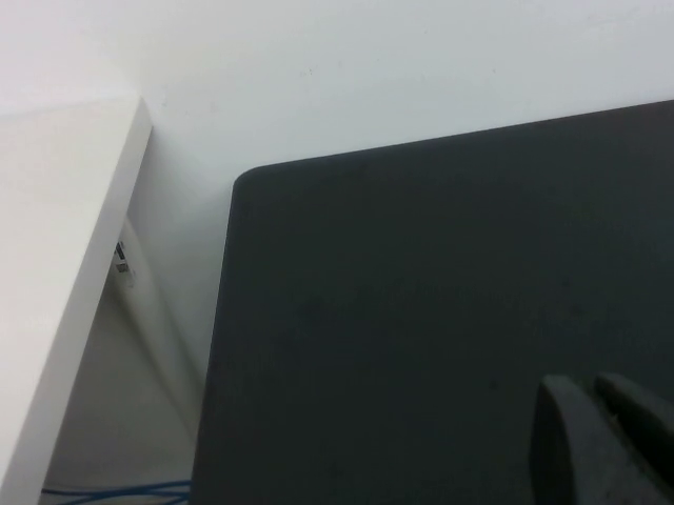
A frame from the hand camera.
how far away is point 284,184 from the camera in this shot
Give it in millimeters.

618 mm

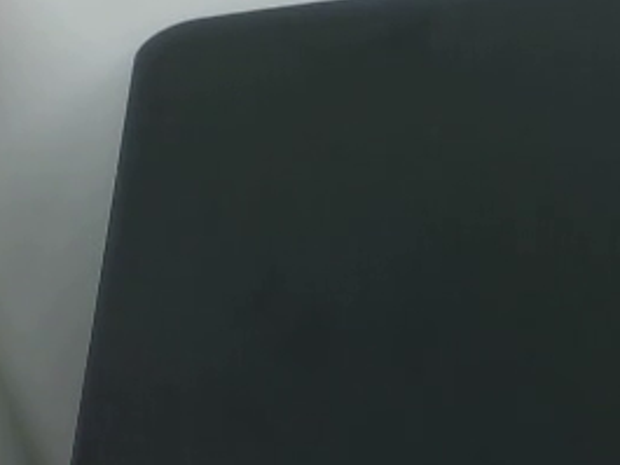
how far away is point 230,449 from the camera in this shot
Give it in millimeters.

443 mm

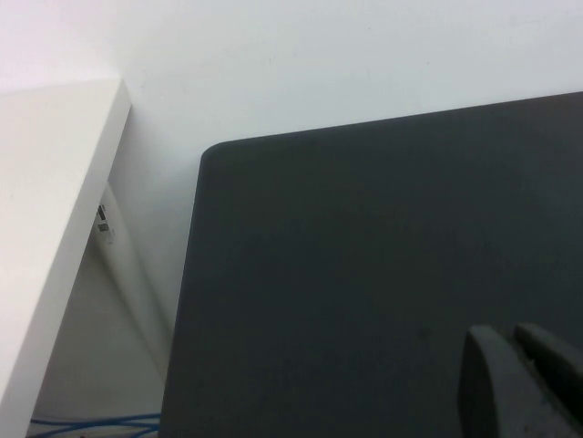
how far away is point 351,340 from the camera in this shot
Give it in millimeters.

408 mm

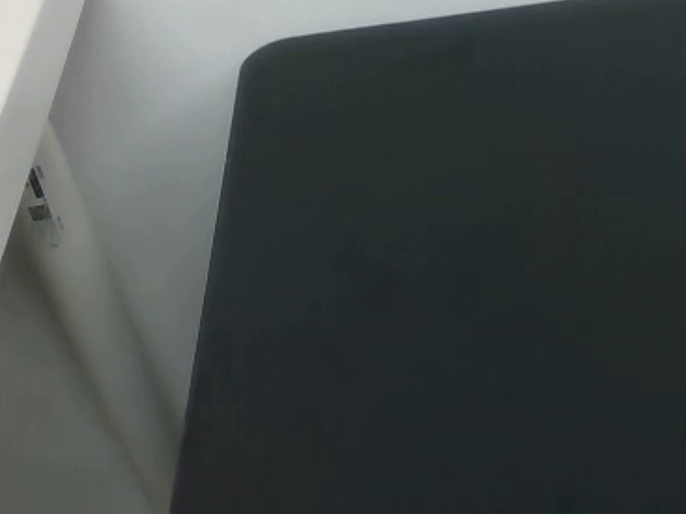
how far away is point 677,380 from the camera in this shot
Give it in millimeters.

419 mm

